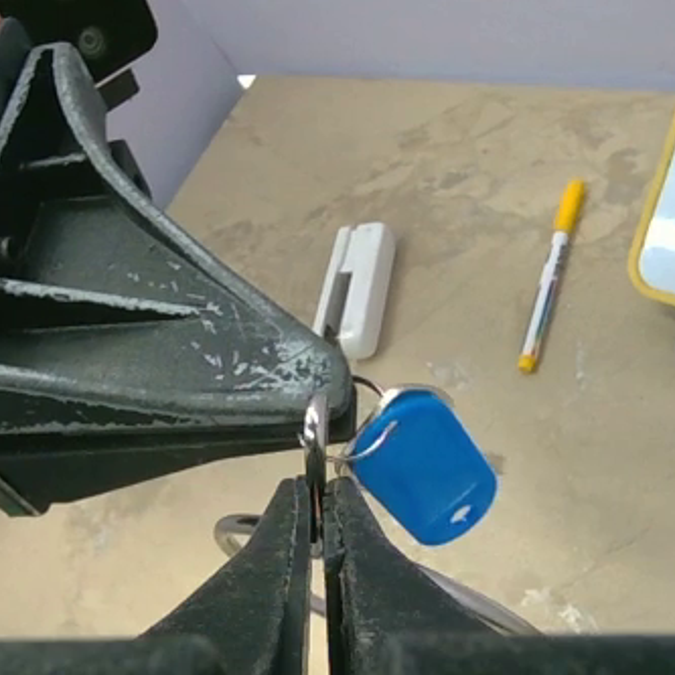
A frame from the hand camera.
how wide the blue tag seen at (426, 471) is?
2.2 cm
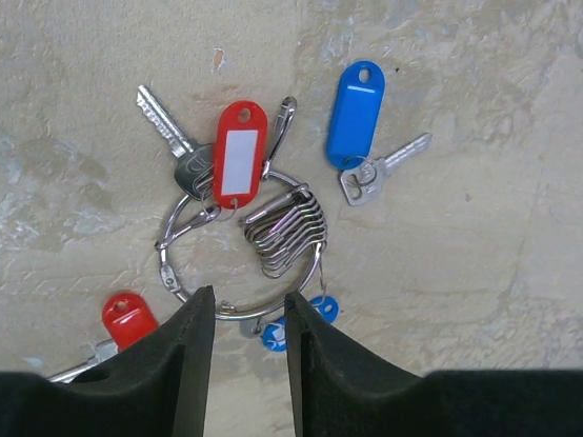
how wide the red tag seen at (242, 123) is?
2.3 cm
